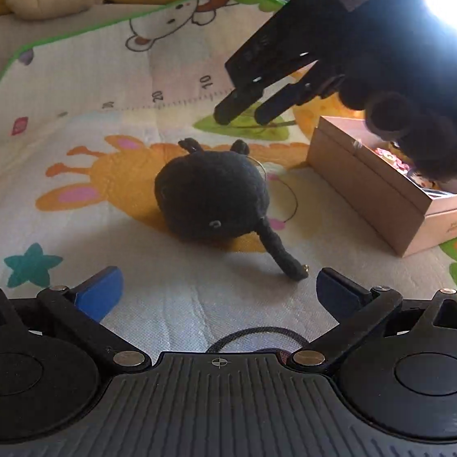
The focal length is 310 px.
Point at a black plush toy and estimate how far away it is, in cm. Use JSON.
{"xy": [211, 196], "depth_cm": 21.7}
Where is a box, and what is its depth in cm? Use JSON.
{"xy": [411, 220], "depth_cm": 24.5}
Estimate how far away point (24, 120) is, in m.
0.544
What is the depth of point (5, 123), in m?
0.532
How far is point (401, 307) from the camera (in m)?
0.084
